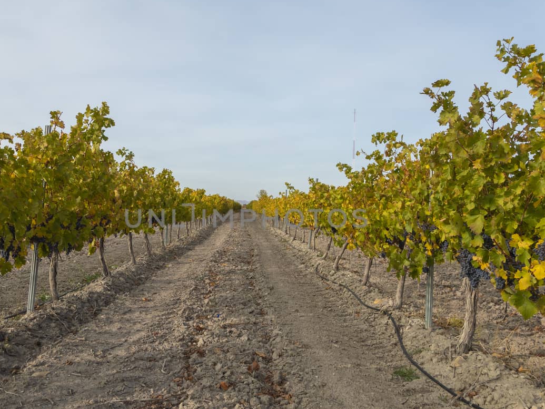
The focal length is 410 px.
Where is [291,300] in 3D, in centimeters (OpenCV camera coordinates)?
(37, 199, 841)

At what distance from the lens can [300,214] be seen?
1632 cm

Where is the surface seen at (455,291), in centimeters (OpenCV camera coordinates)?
(406, 195, 938)

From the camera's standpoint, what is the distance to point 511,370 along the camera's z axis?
4.92 meters

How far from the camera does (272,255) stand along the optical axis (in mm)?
16158

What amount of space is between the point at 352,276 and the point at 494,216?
244 inches

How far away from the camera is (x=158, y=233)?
26347 mm

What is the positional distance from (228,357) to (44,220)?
3781 millimetres

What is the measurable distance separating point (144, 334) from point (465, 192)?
15.4 feet

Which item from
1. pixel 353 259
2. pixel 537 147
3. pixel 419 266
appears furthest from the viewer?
pixel 353 259

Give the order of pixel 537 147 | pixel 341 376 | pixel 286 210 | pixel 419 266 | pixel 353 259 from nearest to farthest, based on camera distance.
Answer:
1. pixel 537 147
2. pixel 341 376
3. pixel 419 266
4. pixel 353 259
5. pixel 286 210

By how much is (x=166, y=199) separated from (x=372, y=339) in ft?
38.2

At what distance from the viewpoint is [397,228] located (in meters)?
7.05

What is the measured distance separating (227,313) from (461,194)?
4226 mm

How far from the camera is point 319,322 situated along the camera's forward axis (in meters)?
7.00

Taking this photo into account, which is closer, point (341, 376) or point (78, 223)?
point (341, 376)

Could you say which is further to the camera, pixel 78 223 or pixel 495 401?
pixel 78 223

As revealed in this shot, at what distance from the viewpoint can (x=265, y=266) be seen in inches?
510

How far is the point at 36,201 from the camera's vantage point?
5426 mm

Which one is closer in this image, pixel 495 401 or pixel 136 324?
pixel 495 401

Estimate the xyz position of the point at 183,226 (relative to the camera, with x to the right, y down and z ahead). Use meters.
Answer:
(-8.52, 2.12, 38.29)

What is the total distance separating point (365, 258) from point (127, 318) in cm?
1008

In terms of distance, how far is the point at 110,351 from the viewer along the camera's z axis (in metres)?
5.21
